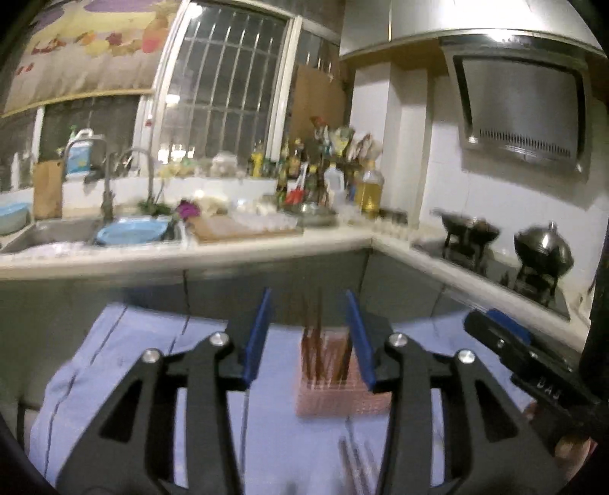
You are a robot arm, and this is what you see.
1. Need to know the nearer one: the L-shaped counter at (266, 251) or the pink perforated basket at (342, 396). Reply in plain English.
The pink perforated basket is closer to the camera.
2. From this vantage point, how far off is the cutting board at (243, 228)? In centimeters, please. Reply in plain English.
Roughly 77.4 centimetres.
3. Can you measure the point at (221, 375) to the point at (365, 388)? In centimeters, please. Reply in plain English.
About 28.0 centimetres apart.
